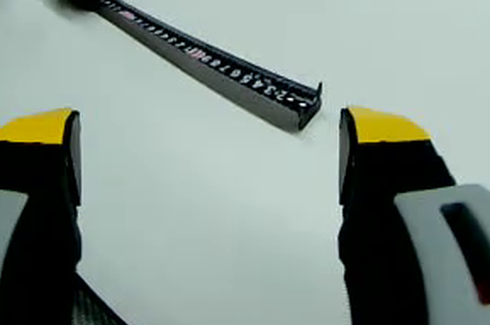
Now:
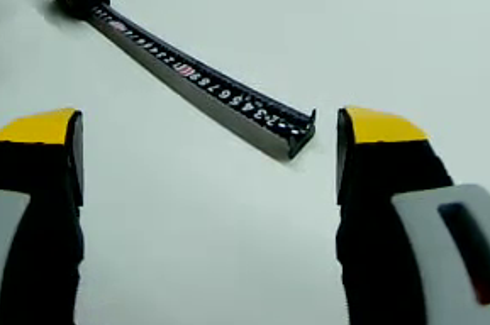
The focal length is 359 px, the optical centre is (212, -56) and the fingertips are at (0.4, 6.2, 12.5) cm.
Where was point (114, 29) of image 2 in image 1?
[124, 18]
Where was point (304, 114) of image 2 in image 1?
[311, 88]
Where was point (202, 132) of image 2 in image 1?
[211, 115]
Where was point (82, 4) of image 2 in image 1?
out of view
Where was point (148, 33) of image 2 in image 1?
[157, 20]
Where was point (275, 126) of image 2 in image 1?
[284, 100]
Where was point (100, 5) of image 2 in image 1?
out of view
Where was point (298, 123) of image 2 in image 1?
[306, 96]
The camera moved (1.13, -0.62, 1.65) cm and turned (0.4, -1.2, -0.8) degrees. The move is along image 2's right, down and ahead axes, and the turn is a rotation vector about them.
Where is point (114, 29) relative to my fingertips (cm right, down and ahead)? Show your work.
In image 1: (124, 18)
Lens distortion: small
Without the rotation = (124, 18) rotated by (-0.4, 1.2, 0.8) degrees = (131, 19)
Shift in x = 131 - 114 = 17 px
Pixels from centre = 131 - 212 = -81 px
Depth = (focal length * move right - pixels from centre * move ahead) / shift = (359 * 1.13 - (-81) * 1.65) / 17 = (405.67 - (-133.65)) / 17 = 539.32 / 17 = 31.7 cm
Right of the camera ~ -9.1 cm
Down from the camera ~ 8.0 cm
Offset = (right, down, depth) - fingertips = (-9.1, 8.0, 31.7) - (0.4, 6.2, 12.5) = (-9.5, 1.8, 19.2) cm
Between the fingers? no
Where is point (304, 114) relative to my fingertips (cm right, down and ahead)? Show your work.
In image 1: (311, 88)
Lens distortion: too large to triangulate
Depth by eye ~ 18.6 cm
Right of the camera ~ 5.3 cm
Down from the camera ~ 9.8 cm
Offset = (right, down, depth) - fingertips = (5.3, 9.8, 18.6) - (0.4, 6.2, 12.5) = (4.9, 3.6, 6.1) cm
Between the fingers? no
